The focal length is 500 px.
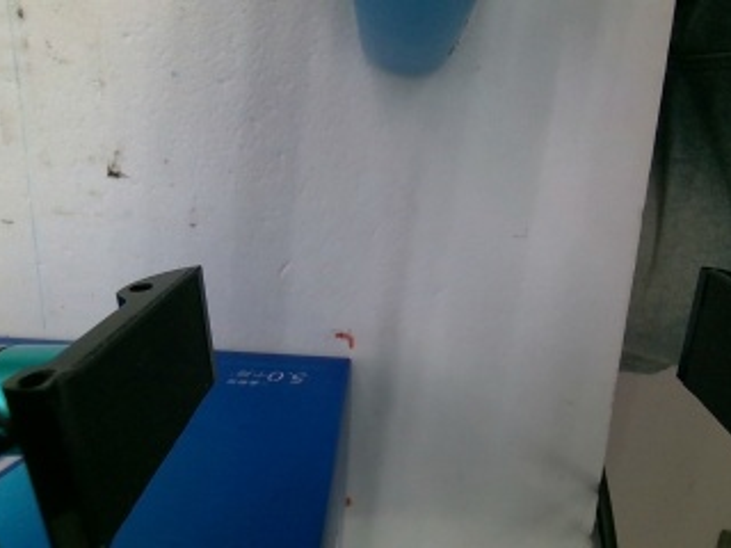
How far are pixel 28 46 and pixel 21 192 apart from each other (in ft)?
0.21

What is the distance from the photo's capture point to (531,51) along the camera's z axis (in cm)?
22.2

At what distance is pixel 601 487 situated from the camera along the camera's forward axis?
0.27m

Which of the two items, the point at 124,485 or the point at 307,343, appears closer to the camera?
the point at 124,485

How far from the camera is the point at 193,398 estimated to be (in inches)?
3.75

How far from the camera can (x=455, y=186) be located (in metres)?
0.24

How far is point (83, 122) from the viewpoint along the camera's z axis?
237mm

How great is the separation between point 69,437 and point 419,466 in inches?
9.08

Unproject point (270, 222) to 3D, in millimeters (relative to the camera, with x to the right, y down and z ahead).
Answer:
(-45, -25, 243)

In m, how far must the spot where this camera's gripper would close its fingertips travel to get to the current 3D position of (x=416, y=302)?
0.14

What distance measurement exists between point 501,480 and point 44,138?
286 mm

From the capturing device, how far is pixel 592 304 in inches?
9.67

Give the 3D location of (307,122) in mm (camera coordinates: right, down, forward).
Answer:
(-27, -71, 233)

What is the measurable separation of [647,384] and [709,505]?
32.7cm

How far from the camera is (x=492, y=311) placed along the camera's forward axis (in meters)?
0.25

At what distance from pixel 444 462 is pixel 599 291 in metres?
0.12

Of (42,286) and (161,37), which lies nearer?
(161,37)

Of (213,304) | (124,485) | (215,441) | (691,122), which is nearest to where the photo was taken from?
(124,485)

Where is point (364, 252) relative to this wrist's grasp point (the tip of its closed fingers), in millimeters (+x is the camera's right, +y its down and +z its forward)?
(-18, -18, 132)

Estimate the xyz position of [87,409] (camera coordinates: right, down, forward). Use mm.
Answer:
(-36, 18, 66)

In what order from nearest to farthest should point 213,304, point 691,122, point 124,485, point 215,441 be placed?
1. point 124,485
2. point 215,441
3. point 213,304
4. point 691,122

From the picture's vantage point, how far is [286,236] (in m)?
0.24

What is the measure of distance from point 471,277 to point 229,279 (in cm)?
12.0

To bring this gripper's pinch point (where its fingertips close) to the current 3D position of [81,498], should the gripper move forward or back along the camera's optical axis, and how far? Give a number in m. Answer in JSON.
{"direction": "back", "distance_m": 0.047}

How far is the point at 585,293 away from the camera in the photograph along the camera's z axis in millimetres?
245

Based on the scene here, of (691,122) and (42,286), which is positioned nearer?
(42,286)

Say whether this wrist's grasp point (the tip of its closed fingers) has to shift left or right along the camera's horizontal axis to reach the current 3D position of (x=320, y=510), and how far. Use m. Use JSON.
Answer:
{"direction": "left", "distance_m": 0.031}
